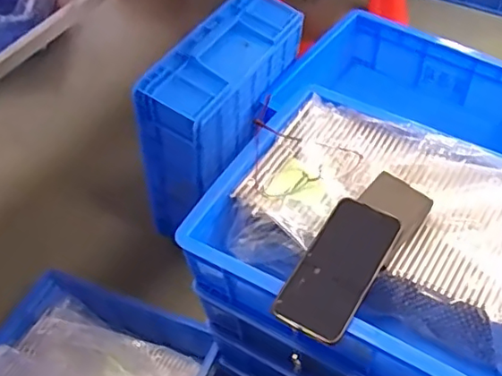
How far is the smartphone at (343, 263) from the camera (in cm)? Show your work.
Edge pixels: (371, 207), (300, 331)
True size across the line of sight ≈ 14.9 cm
Apparent size = √((371 − 300)² + (331 − 207)²) = 143 px
Focal length ≈ 560 px
Distance from the camera = focal length × true size ÷ apparent size = 560 × 14.9 ÷ 143 = 58.3 cm
